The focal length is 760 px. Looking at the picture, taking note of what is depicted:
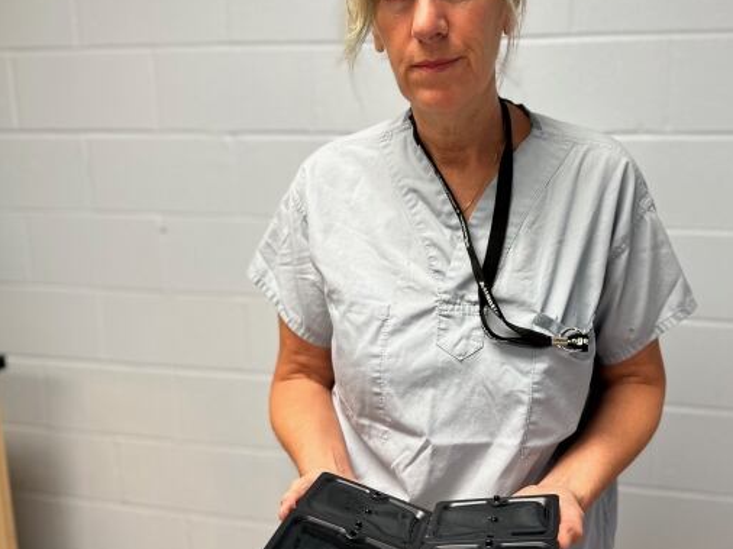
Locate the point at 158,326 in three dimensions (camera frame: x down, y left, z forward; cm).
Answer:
(12, 50, 191)

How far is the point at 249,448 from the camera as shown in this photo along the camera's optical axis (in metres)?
1.90

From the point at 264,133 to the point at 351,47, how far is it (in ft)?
2.43

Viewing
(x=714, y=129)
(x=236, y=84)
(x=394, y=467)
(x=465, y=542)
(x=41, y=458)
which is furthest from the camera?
(x=41, y=458)

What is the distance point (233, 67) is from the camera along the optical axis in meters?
1.69

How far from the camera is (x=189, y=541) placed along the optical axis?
203 centimetres

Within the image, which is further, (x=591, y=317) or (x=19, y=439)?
(x=19, y=439)

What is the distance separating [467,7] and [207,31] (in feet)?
3.10

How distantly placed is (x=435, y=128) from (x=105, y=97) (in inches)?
42.8

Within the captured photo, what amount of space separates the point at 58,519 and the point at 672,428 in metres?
1.61

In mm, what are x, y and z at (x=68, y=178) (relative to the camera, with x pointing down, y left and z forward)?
(-232, 709, 1895)

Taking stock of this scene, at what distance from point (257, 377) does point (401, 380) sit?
91 centimetres

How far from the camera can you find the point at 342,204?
42.4 inches

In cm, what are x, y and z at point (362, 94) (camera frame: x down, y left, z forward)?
(-38, 1, 161)

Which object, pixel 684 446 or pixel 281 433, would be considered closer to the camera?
pixel 281 433

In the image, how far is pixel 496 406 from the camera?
97 centimetres

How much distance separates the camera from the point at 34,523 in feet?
7.16

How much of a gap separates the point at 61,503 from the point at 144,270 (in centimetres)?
72

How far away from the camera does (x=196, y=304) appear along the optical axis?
6.10ft

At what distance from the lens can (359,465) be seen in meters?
1.10

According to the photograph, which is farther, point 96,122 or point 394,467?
point 96,122

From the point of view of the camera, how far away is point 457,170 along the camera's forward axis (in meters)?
1.04

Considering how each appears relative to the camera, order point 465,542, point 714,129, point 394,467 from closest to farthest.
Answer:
1. point 465,542
2. point 394,467
3. point 714,129
